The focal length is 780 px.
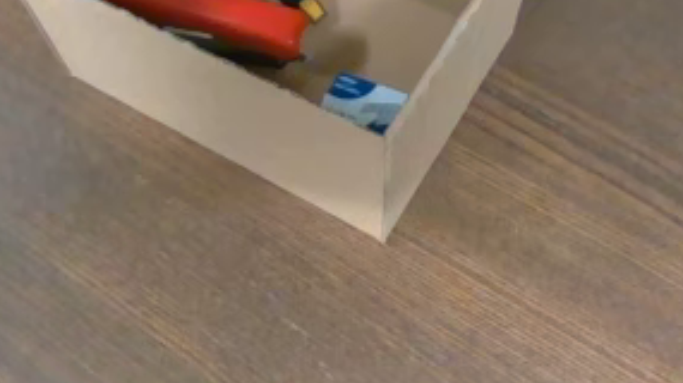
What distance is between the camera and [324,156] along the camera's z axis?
31.4 centimetres

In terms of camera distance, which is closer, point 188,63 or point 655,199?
point 188,63

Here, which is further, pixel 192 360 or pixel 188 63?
pixel 192 360

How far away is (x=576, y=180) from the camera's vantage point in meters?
0.374

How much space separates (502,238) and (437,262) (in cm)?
3.2

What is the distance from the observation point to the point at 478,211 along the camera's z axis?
1.211 ft

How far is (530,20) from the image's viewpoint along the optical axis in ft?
1.347

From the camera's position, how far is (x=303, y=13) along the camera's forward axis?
38.4cm

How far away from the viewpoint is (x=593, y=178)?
374 mm

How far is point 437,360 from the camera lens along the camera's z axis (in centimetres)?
34.2

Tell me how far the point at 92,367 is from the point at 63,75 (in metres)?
0.160

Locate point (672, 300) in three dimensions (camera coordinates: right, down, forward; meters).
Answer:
(0.143, 0.047, 0.349)

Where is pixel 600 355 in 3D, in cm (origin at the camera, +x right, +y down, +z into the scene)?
(11.0, 7.0, 34.1)

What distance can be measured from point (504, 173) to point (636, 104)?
0.248 feet

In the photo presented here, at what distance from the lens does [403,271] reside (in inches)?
14.11

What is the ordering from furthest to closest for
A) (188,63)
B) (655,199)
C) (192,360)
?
(655,199) > (192,360) > (188,63)

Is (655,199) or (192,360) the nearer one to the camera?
(192,360)

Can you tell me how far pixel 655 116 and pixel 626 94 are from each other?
0.017m

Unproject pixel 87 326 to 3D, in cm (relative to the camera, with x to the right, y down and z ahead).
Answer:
(-11.7, 6.2, 35.2)

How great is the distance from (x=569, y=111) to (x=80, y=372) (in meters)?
0.263

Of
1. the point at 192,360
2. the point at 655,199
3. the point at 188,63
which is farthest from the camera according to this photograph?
the point at 655,199

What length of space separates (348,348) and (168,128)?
14.4cm

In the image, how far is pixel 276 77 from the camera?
1.316 feet
